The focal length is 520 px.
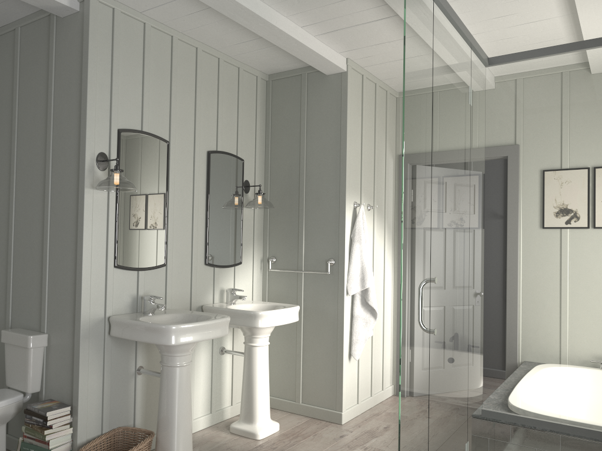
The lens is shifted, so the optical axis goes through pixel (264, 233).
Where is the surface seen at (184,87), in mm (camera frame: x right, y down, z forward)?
(-552, -1013, 3605)

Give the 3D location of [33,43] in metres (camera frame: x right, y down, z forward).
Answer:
(-1.47, -1.21, 3.31)

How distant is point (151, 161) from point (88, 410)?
1.54m

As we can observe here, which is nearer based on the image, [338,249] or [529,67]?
[529,67]

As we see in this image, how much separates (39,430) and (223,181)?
2046 millimetres

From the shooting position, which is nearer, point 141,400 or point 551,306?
point 551,306

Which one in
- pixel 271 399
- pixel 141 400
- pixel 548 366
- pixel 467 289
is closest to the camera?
pixel 548 366

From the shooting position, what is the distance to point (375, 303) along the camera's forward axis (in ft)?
13.1

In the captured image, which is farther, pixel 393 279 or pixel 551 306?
pixel 393 279

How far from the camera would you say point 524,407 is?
1541 mm

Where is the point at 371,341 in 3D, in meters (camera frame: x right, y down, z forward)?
(0.90, 0.91, 4.36)

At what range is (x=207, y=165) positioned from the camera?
3.79 metres

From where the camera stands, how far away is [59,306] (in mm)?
3055

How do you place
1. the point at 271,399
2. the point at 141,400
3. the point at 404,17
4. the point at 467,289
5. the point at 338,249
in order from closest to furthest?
1. the point at 467,289
2. the point at 404,17
3. the point at 141,400
4. the point at 338,249
5. the point at 271,399

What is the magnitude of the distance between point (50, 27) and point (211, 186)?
1.45 meters

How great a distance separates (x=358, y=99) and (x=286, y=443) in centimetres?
264

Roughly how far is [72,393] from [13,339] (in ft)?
1.68

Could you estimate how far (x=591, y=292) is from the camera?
1454mm

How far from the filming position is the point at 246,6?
2949 mm

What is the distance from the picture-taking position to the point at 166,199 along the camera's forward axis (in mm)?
3436

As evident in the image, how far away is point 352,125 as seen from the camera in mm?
4059

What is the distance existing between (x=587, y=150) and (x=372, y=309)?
2.72m

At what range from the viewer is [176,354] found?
118 inches
